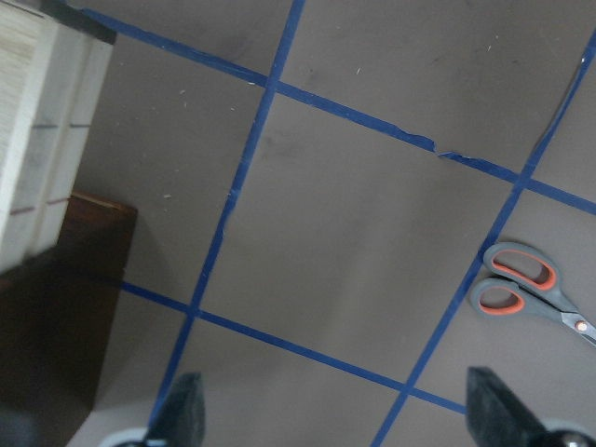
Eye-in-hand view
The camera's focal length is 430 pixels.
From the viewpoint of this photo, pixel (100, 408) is 48.7 cm away.
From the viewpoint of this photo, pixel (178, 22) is 36.8 cm away.
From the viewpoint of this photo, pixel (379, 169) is 39.1 cm away.
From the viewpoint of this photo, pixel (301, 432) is 47.8 cm away.
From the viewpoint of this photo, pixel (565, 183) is 38.3 cm away.
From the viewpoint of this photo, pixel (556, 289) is 40.2 cm away.
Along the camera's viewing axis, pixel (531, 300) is 40.7 cm out.
